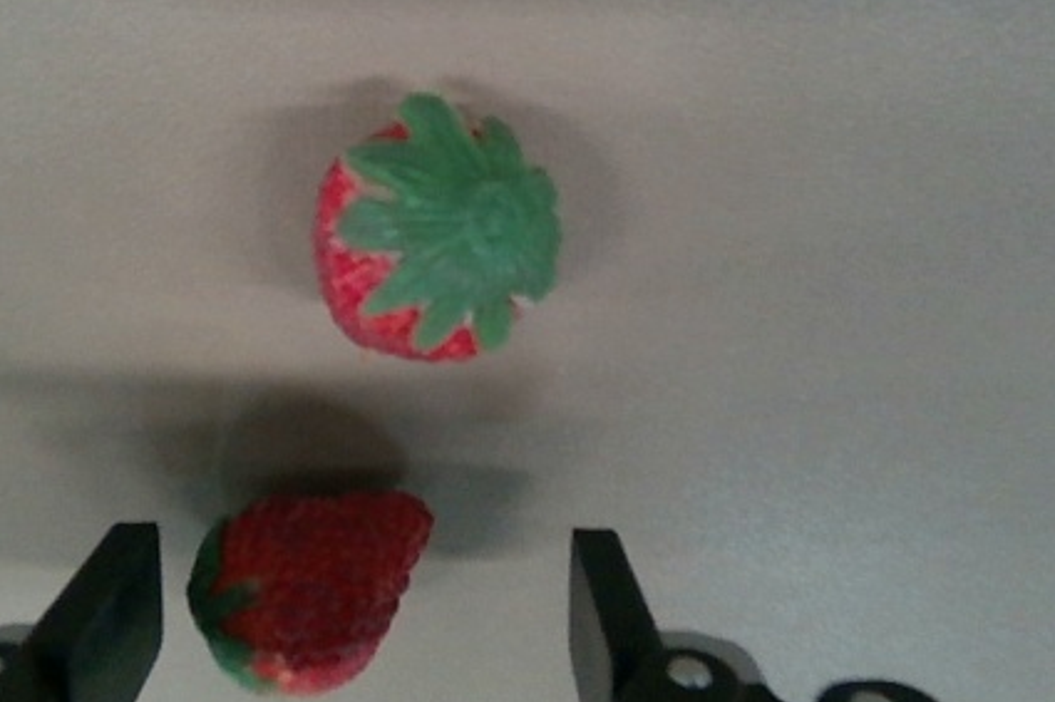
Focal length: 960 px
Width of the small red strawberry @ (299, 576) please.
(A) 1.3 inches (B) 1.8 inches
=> A
